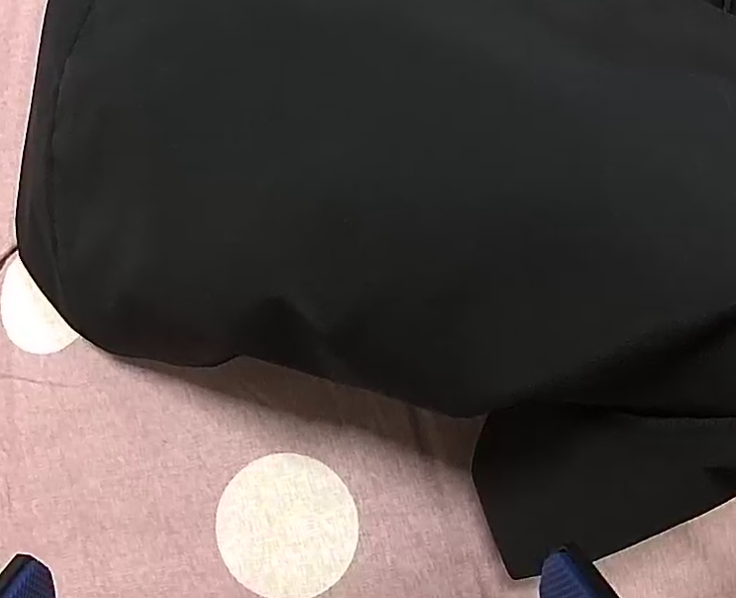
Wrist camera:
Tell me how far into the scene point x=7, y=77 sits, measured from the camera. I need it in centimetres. 43.9 cm
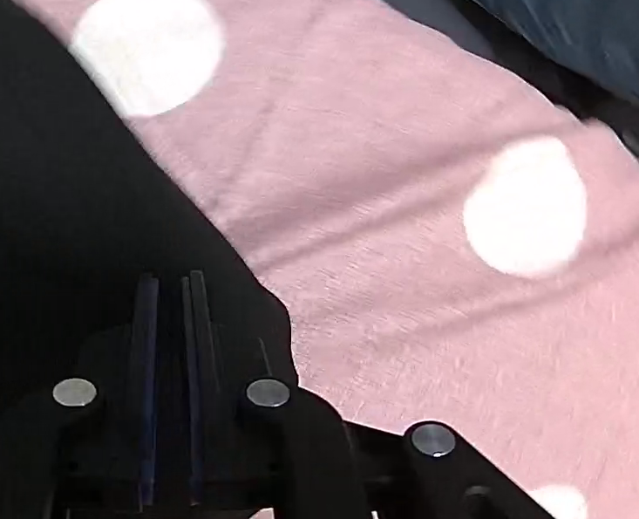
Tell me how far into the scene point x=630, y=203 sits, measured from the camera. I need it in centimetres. 24.5 cm
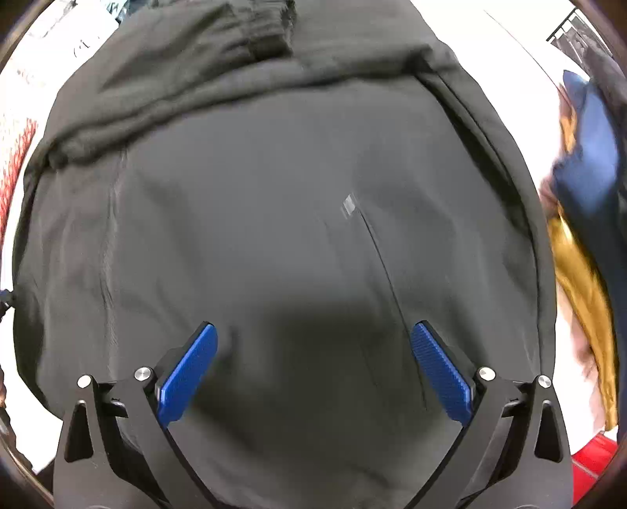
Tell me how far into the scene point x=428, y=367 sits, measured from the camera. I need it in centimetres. 9.5 cm
